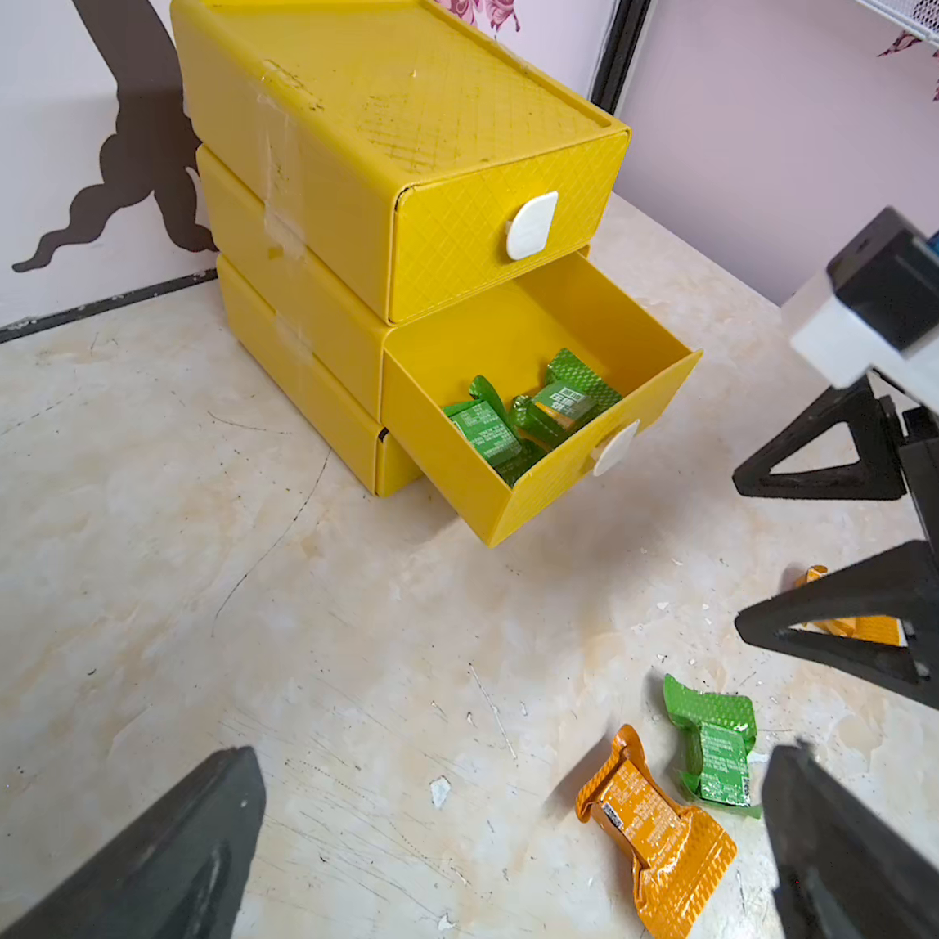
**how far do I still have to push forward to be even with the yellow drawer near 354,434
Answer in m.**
0.274

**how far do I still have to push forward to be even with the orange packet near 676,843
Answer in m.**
0.120

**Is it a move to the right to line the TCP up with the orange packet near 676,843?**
Yes

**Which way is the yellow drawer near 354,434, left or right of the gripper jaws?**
left

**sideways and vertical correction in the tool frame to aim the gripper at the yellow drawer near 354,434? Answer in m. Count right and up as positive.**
[-0.096, -0.057]

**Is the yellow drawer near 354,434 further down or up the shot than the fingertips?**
Up

